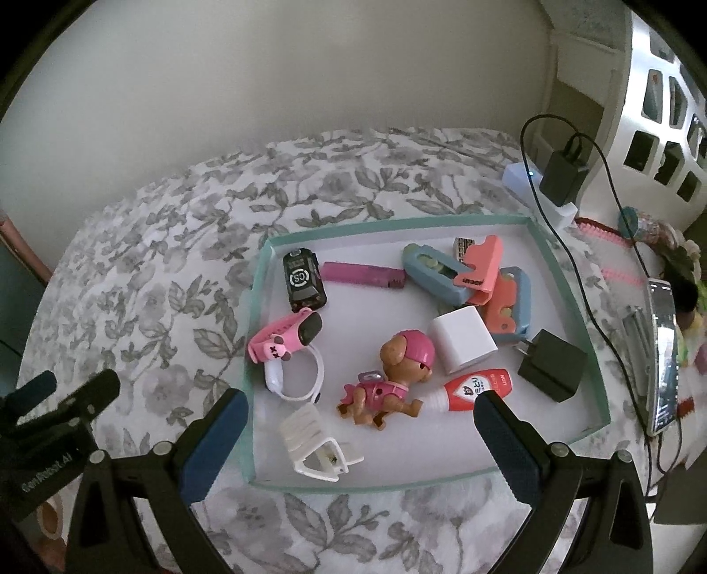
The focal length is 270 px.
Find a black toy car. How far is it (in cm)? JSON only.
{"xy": [304, 281], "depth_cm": 23.1}
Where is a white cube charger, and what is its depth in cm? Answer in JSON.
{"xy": [461, 344], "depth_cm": 18.9}
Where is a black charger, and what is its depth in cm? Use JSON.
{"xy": [552, 367], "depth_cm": 17.0}
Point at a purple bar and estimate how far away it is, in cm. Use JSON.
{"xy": [362, 273], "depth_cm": 25.3}
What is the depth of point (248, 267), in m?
0.290
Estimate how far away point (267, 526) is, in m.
0.158
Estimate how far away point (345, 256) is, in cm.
27.6
